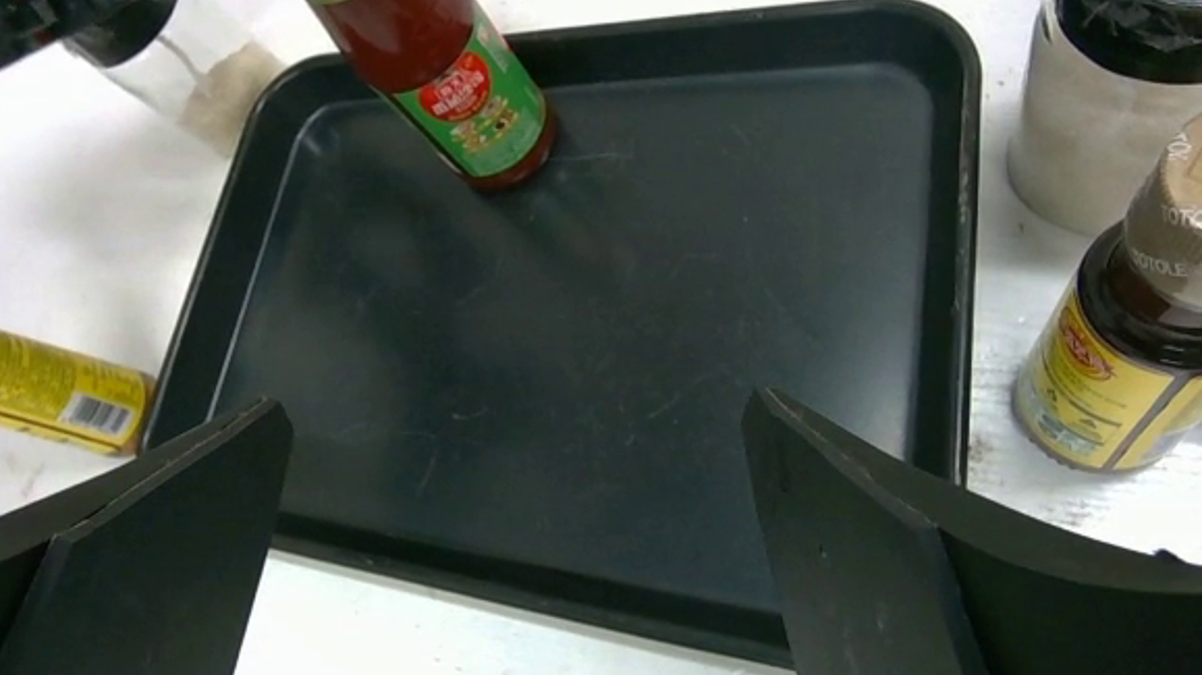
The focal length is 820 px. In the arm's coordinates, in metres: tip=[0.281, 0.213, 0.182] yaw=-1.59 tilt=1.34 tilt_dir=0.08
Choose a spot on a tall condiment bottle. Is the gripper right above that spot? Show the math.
Tall condiment bottle: at (418, 21)
Where the gripper would land: (717, 544)
Error right in the picture ~ -0.059 m
Error up in the picture ~ 0.163 m
Picture right, in the arm's axes = (cos(yaw), sin(yaw)) = (cos(-1.59), sin(-1.59)) = (-0.019, -1.000)
Picture up, in the arm's axes = (-sin(yaw), cos(yaw)) = (1.000, -0.019)
Move = error right * picture right + error up * picture up = -0.059 * (-0.019, -1.000) + 0.163 * (1.000, -0.019) = (0.164, 0.056) m
New position = tip + move = (0.281, 0.213) + (0.164, 0.056) = (0.445, 0.269) m
Length of the move = sqrt(0.164**2 + 0.056**2) = 0.173 m
Lined up (within 0.02 m)? 0.173 >= 0.02, so no
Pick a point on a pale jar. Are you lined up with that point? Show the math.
Pale jar: at (1115, 73)
Where the gripper would land: (717, 544)
Error right in the picture ~ 0.130 m
Error up in the picture ~ 0.091 m
Picture right, in the arm's axes = (cos(yaw), sin(yaw)) = (cos(-1.59), sin(-1.59)) = (-0.019, -1.000)
Picture up, in the arm's axes = (-sin(yaw), cos(yaw)) = (1.000, -0.019)
Move = error right * picture right + error up * picture up = 0.130 * (-0.019, -1.000) + 0.091 * (1.000, -0.019) = (0.089, -0.132) m
New position = tip + move = (0.281, 0.213) + (0.089, -0.132) = (0.370, 0.081) m
Length of the move = sqrt(0.089**2 + (-0.132)**2) = 0.159 m
Lined up (within 0.02 m)? 0.159 >= 0.02, so no
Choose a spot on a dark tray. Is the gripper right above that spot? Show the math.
Dark tray: at (704, 343)
Where the gripper would land: (717, 544)
Error right in the picture ~ 0.004 m
Error up in the picture ~ 0.074 m
Picture right, in the arm's axes = (cos(yaw), sin(yaw)) = (cos(-1.59), sin(-1.59)) = (-0.019, -1.000)
Picture up, in the arm's axes = (-sin(yaw), cos(yaw)) = (1.000, -0.019)
Move = error right * picture right + error up * picture up = 0.004 * (-0.019, -1.000) + 0.074 * (1.000, -0.019) = (0.074, -0.005) m
New position = tip + move = (0.281, 0.213) + (0.074, -0.005) = (0.355, 0.208) m
Length of the move = sqrt(0.074**2 + (-0.005)**2) = 0.074 m
Lined up (within 0.02 m)? 0.074 >= 0.02, so no
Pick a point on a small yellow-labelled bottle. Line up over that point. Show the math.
Small yellow-labelled bottle: at (23, 381)
Where the gripper would land: (717, 544)
Error right in the picture ~ -0.267 m
Error up in the picture ~ 0.076 m
Picture right, in the arm's axes = (cos(yaw), sin(yaw)) = (cos(-1.59), sin(-1.59)) = (-0.019, -1.000)
Picture up, in the arm's axes = (-sin(yaw), cos(yaw)) = (1.000, -0.019)
Move = error right * picture right + error up * picture up = -0.267 * (-0.019, -1.000) + 0.076 * (1.000, -0.019) = (0.081, 0.266) m
New position = tip + move = (0.281, 0.213) + (0.081, 0.266) = (0.362, 0.479) m
Length of the move = sqrt(0.081**2 + 0.266**2) = 0.278 m
Lined up before the move (within 0.02 m)? 0.278 >= 0.02, so no
